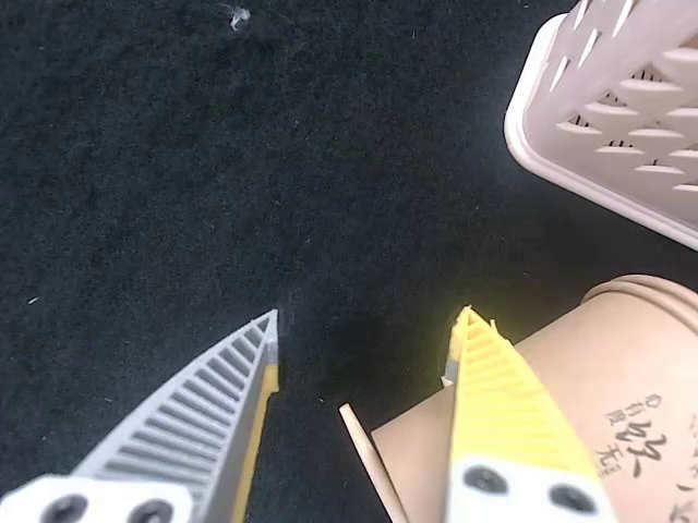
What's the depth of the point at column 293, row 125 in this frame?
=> It's 18.2 cm away.
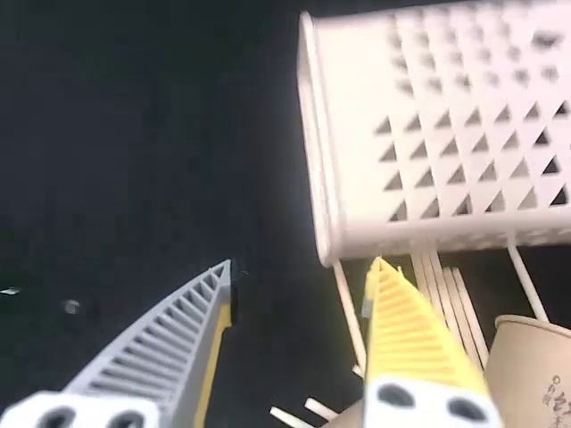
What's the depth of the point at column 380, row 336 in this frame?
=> It's 9.6 cm away.
